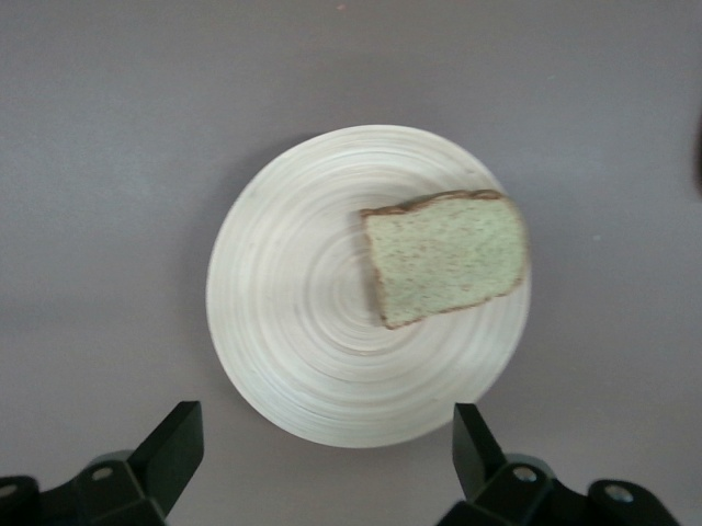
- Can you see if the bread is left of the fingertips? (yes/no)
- no
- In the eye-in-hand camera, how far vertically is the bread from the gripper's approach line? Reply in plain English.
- In end-effector coordinates, the vertical delta from the gripper's pointing axis to the bread is 5.7 cm up.
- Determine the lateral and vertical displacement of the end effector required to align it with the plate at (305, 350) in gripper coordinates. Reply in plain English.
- The alignment correction needed for the plate at (305, 350) in the gripper's own frame is 3.8 cm to the left and 3.9 cm down.
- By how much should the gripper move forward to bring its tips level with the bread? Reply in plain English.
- The axial distance from the jaws to the bread is 23.7 cm.
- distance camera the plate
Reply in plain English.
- The camera is separated from the plate by 41.2 cm.
